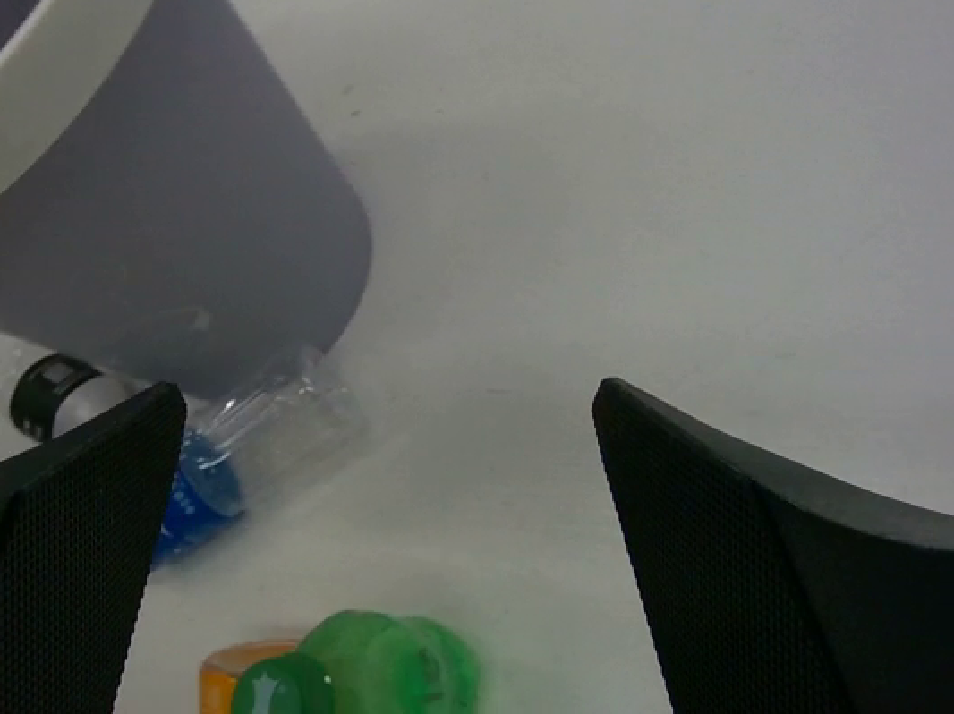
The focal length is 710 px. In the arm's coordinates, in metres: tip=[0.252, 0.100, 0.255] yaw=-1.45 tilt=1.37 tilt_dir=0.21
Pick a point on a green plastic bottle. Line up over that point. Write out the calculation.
Green plastic bottle: at (382, 670)
Spot straight below the gripper: (592, 538)
Offset right in the image ≈ -0.064 m
Offset up in the image ≈ -0.058 m
Image right, in the arm's axes = (cos(yaw), sin(yaw)) = (cos(-1.45), sin(-1.45)) = (0.121, -0.993)
Image up, in the arm's axes = (-sin(yaw), cos(yaw)) = (0.993, 0.121)
Move = offset right × image right + offset up × image up = -0.064 × (0.121, -0.993) + (-0.058) × (0.993, 0.121) = (-0.065, 0.057) m
Goal = tip + move = (0.252, 0.100) + (-0.065, 0.057) = (0.187, 0.157) m
Distance to move = √((-0.065)² + 0.057²) = 0.086 m
Lined up already (within 0.02 m)? 0.086 ≥ 0.02, so no
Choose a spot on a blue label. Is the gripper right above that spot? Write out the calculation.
Blue label: at (195, 500)
Spot straight below the gripper: (592, 538)
Offset right in the image ≈ -0.206 m
Offset up in the image ≈ 0.025 m
Image right, in the arm's axes = (cos(yaw), sin(yaw)) = (cos(-1.45), sin(-1.45)) = (0.121, -0.993)
Image up, in the arm's axes = (-sin(yaw), cos(yaw)) = (0.993, 0.121)
Move = offset right × image right + offset up × image up = -0.206 × (0.121, -0.993) + 0.025 × (0.993, 0.121) = (0.000, 0.208) m
Goal = tip + move = (0.252, 0.100) + (0.000, 0.208) = (0.252, 0.308) m
Distance to move = √(0.000² + 0.208²) = 0.208 m
Lined up (within 0.02 m)? 0.208 ≥ 0.02, so no
